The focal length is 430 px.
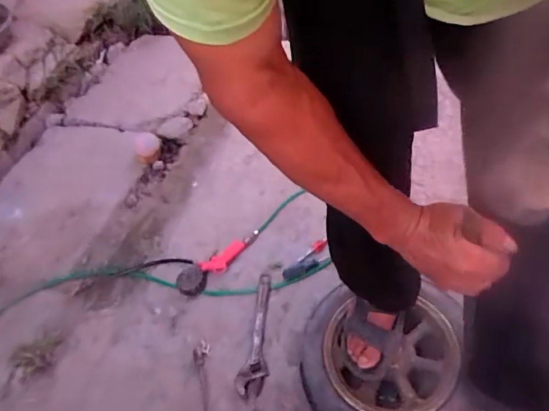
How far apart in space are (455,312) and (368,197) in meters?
0.631

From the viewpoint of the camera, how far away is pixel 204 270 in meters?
1.179

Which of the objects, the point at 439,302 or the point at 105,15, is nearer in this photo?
the point at 439,302

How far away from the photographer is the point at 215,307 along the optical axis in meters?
1.126

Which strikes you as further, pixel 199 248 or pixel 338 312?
pixel 199 248

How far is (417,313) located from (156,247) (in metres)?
0.762

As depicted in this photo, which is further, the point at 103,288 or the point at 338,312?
the point at 103,288

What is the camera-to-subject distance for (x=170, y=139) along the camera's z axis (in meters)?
1.591

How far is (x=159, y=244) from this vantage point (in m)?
1.296

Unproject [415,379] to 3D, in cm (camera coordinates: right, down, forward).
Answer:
(30.3, 37.0, 90.5)

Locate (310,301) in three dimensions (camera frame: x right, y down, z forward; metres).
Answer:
(0.093, 0.240, 1.074)

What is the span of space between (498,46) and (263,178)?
87.6 cm

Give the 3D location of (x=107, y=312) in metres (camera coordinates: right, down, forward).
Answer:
(-0.431, 0.277, 1.154)

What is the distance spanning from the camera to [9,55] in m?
1.768

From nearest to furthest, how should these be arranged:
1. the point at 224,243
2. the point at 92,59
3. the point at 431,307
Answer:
the point at 431,307 → the point at 224,243 → the point at 92,59

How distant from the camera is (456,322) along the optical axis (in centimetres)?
93.5

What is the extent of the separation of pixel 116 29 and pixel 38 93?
1.592ft

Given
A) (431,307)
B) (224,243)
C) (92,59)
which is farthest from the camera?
(92,59)

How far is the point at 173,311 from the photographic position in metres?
1.155

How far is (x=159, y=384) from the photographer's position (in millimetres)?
1051

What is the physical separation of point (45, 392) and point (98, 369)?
124 mm

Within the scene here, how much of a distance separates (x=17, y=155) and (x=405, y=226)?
1.710 m

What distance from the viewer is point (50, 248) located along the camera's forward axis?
4.545 ft
